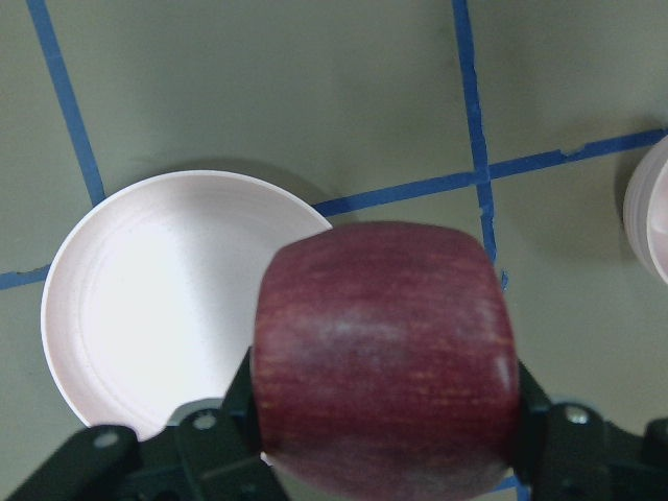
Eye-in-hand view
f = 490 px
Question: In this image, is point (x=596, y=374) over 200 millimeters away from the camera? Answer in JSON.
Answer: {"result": true}

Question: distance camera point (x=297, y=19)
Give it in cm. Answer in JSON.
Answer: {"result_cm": 28.9}

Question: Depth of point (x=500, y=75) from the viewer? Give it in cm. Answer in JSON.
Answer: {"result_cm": 30.7}

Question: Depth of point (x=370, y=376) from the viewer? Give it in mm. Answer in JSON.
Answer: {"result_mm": 112}

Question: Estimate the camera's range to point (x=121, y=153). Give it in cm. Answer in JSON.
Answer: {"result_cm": 29.6}

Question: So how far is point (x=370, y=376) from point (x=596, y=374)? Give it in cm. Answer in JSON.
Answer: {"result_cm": 31.7}

